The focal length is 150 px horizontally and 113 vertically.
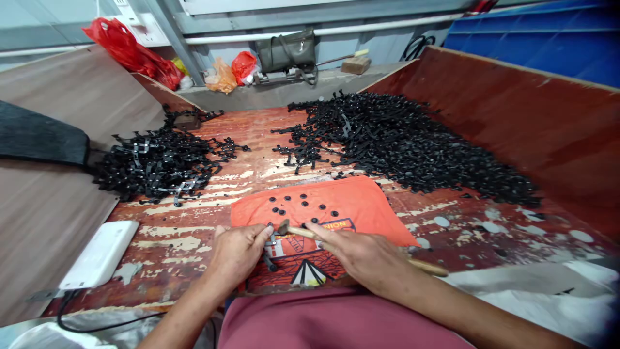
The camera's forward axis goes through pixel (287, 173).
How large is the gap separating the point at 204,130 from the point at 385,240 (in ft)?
2.361

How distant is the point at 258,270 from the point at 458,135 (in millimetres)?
759

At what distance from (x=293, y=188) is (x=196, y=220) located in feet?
0.829

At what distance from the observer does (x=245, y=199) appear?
36.6 centimetres

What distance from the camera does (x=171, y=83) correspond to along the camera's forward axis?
0.566 metres

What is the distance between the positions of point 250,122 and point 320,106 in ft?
1.019

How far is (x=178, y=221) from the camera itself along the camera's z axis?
14.27 inches

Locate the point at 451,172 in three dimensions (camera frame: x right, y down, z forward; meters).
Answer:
(0.423, -0.003, 0.389)

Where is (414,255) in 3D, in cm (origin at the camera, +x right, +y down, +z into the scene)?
(24.3, 20.9, 28.8)

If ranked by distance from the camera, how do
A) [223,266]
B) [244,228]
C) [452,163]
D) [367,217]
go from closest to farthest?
[223,266] < [244,228] < [367,217] < [452,163]

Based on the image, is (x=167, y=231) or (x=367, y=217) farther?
(x=167, y=231)

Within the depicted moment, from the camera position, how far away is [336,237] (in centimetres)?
22.7

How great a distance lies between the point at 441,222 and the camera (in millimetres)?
323

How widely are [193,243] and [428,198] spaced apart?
1.824 feet

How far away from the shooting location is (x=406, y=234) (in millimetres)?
294

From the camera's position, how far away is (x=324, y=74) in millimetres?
622

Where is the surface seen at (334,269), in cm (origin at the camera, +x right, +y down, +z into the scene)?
(8.0, 22.3, 26.3)

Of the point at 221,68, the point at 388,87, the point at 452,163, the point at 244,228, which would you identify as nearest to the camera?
the point at 244,228

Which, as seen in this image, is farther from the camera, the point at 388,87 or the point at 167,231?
the point at 388,87

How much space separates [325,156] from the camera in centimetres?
46.4

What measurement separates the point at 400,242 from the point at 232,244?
0.301 meters

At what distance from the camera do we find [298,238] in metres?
0.299

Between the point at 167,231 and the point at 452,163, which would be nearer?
the point at 167,231
